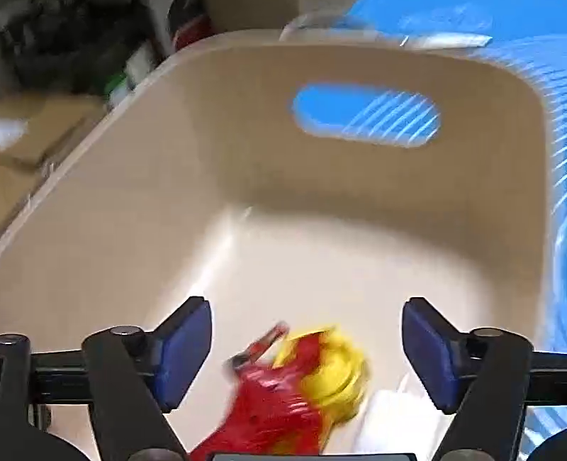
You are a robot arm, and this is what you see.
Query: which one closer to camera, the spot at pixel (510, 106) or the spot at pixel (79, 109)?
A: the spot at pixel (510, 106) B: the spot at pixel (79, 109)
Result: A
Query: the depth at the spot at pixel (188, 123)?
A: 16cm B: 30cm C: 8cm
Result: B
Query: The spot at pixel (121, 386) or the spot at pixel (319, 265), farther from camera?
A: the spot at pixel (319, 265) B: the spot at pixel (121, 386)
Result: A
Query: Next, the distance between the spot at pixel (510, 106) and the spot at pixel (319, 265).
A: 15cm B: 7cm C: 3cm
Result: A
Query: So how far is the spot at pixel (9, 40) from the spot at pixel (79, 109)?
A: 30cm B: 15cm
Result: A
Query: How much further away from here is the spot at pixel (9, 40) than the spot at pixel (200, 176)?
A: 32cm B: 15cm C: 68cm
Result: C
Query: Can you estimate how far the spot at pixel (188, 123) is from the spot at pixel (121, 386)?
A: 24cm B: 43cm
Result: A
